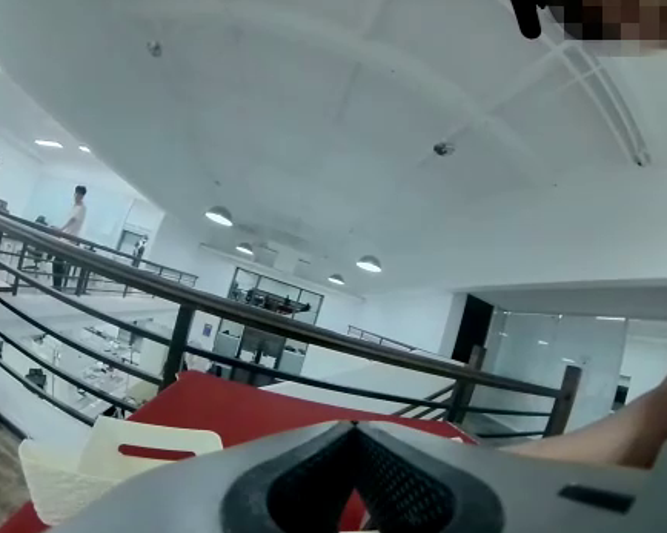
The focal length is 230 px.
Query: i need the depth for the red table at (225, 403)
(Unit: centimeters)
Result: 57.2
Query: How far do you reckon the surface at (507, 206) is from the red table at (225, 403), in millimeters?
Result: 3959
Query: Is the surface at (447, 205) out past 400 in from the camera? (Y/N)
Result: N
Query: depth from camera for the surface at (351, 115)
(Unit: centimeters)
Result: 281.2
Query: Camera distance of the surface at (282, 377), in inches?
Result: 35.9
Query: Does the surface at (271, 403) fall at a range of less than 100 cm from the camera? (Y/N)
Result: Y
